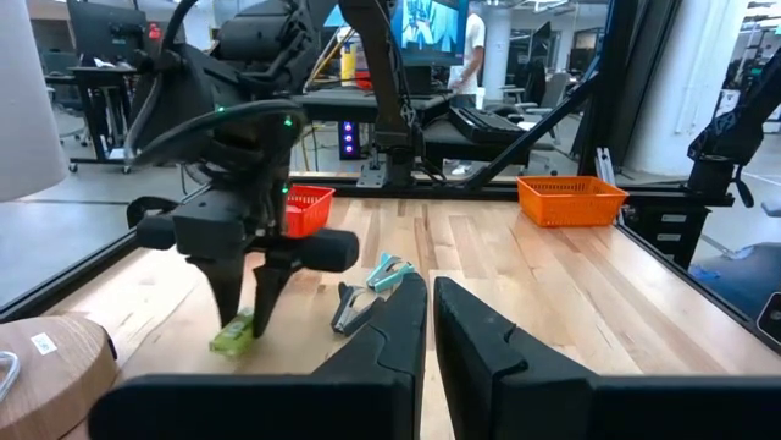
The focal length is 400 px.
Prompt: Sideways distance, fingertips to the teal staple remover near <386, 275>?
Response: 0.021m left.

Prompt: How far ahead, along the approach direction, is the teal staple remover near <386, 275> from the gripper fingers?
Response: 0.323m.

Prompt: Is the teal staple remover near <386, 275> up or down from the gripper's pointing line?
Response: Down.

